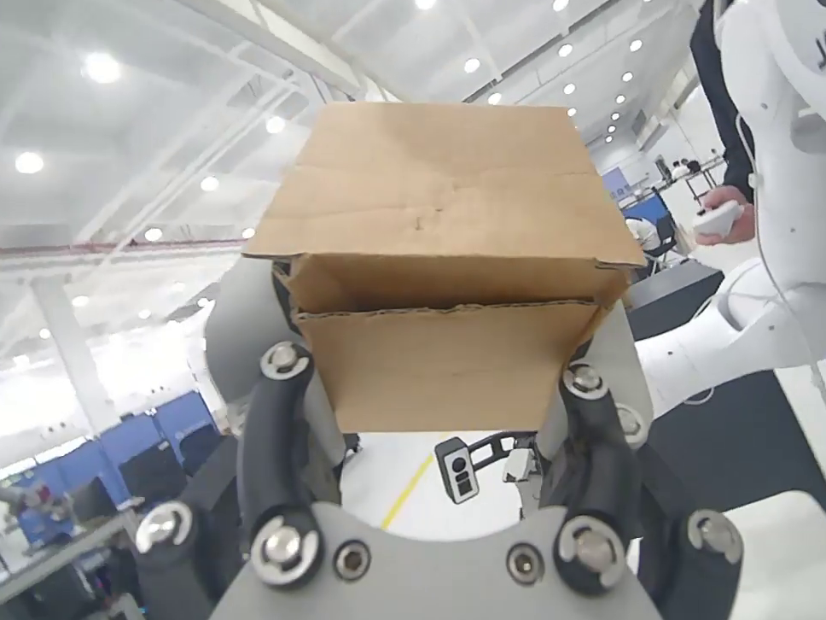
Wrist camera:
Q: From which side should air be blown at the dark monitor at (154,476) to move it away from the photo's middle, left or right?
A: Right.
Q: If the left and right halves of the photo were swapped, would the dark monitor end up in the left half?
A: No.
